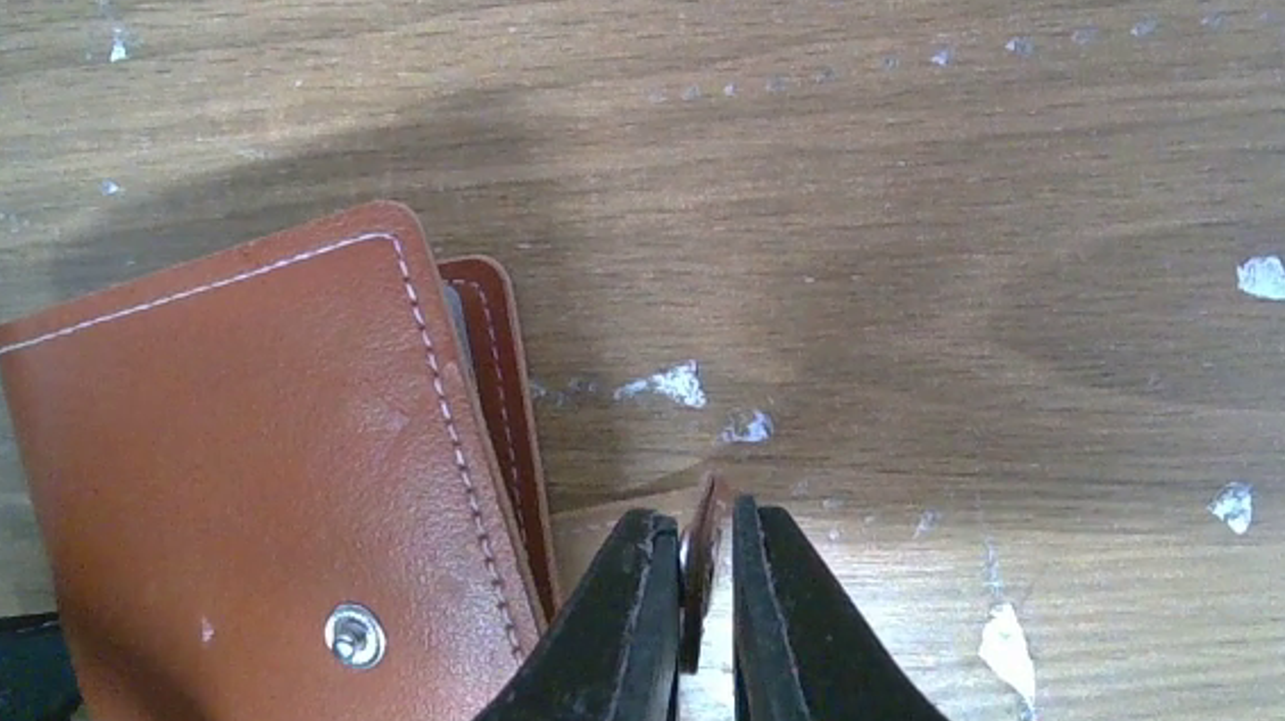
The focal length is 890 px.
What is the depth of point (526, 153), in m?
0.130
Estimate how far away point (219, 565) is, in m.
0.116
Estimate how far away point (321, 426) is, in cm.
11.0
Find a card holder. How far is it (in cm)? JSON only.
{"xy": [280, 456], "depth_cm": 11.2}
